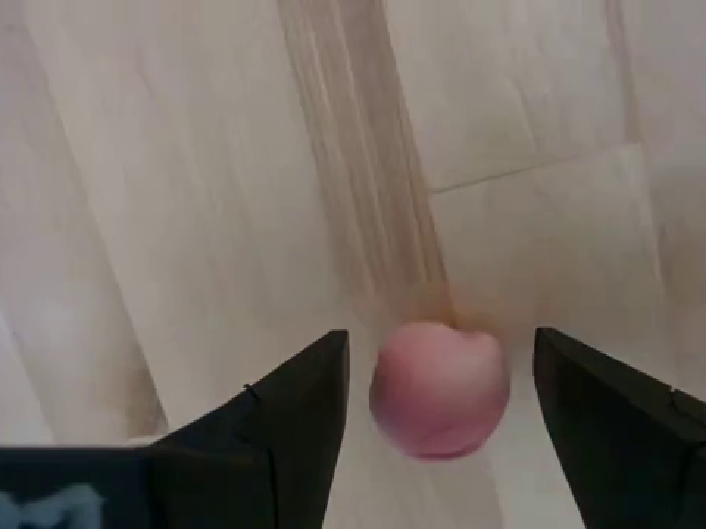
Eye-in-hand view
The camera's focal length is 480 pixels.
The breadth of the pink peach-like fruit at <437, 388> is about 29 millimeters.
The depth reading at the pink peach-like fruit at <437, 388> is 95 millimeters.
